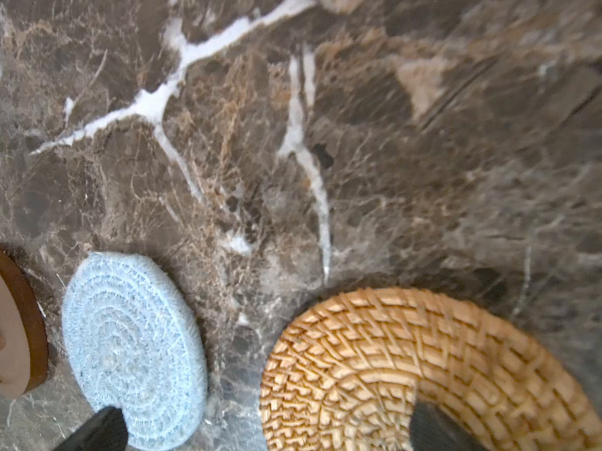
From the tips of the fingers, how far forward along the approach axis is the whitish woven round coaster at (374, 346), in centimetres? Answer in a sentence.
=> To be level with the whitish woven round coaster at (374, 346), the gripper must still advance 1.2 cm.
Which direction along the image's vertical axis must the gripper shift to point at the whitish woven round coaster at (374, 346)? Answer in a sentence.
=> Aiming the end effector at the whitish woven round coaster at (374, 346) requires, in the camera image, a move up.
